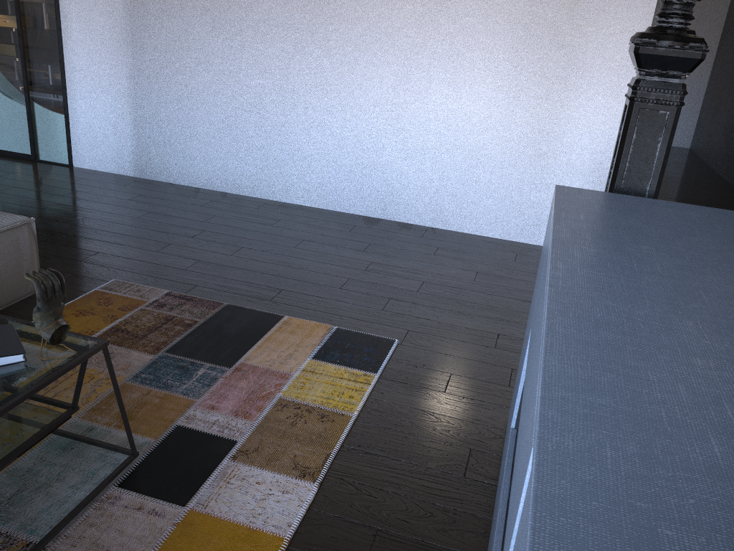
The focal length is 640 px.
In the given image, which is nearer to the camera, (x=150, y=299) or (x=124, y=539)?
(x=124, y=539)

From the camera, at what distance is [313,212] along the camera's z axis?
4.40 m

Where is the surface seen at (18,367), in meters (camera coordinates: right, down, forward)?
(-0.84, 0.21, 1.52)

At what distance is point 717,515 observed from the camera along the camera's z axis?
0.61 metres

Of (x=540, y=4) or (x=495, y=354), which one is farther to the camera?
(x=540, y=4)

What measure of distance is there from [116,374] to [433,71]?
2701 mm

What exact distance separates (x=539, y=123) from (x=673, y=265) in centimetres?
279

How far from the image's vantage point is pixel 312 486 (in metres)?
1.82

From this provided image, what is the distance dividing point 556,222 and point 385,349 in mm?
1222

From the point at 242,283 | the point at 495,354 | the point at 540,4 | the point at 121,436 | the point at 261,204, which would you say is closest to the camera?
the point at 121,436

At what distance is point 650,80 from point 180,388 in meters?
1.82

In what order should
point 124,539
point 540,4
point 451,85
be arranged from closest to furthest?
point 124,539
point 540,4
point 451,85

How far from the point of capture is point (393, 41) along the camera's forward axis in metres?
3.98

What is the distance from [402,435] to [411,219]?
243 cm

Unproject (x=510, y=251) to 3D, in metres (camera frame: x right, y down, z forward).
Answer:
(0.90, -0.18, 3.98)

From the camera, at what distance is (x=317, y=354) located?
99.7 inches

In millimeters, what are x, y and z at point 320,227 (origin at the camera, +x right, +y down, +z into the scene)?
(-303, -339, 4100)

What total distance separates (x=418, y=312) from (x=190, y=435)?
1.34 m

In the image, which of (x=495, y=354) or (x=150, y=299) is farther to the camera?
(x=150, y=299)

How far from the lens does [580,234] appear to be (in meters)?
1.45

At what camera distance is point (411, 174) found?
13.9ft

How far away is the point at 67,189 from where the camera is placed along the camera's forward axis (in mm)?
4375

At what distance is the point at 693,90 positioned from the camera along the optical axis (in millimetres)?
8741
